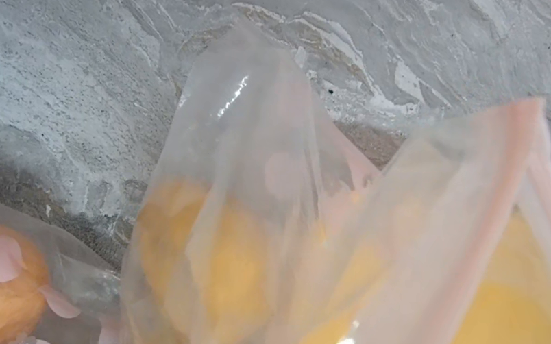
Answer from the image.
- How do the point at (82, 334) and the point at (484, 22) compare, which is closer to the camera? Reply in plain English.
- That would be the point at (82, 334).
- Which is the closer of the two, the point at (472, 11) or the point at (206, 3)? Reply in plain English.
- The point at (206, 3), by the look of it.
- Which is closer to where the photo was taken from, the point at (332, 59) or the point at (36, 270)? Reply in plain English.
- Pretty sure it's the point at (36, 270).
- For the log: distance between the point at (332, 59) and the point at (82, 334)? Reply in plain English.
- ~10 inches
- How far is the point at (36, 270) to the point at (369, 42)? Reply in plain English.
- Around 11 inches.
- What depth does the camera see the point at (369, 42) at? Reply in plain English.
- It's about 15 inches away.
